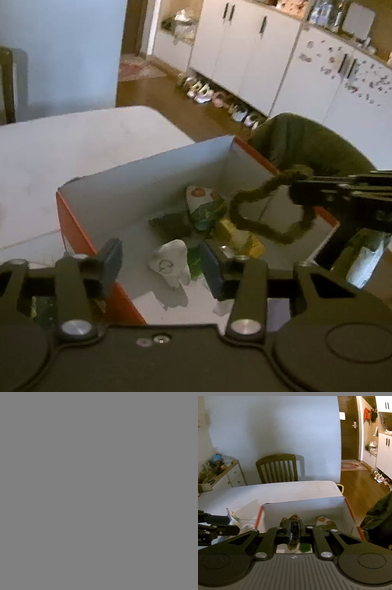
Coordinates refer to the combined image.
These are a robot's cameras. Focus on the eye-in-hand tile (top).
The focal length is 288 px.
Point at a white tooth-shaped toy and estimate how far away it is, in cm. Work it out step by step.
Pixel: (171, 262)
Edge pixels: (158, 247), (191, 277)
Apparent size = √((191 − 158)² + (277 − 247)²) = 45 px
Real size ≈ 5.5 cm
Distance = focal length × real size ÷ apparent size = 288 × 5.5 ÷ 45 = 35.2 cm
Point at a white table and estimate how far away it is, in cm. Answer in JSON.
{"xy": [15, 154], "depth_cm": 47.0}
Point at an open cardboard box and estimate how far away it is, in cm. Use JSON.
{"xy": [100, 185], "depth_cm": 32.3}
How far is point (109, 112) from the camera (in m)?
0.625
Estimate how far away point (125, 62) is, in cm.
288.6
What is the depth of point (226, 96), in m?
2.418
